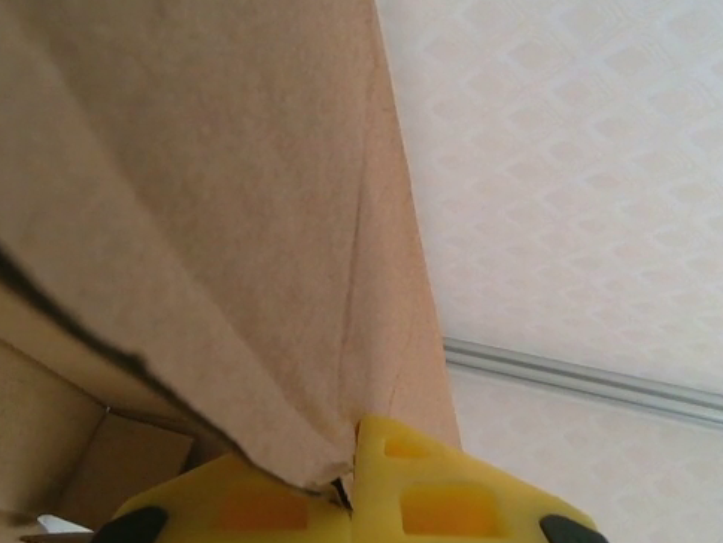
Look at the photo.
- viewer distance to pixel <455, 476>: 72 millimeters
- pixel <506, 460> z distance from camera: 787 millimeters
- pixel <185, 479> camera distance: 71 millimeters
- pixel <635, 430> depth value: 784 millimeters
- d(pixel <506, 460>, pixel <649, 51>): 552 millimeters
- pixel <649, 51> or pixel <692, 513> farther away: pixel <692, 513>
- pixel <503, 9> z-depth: 432 millimeters
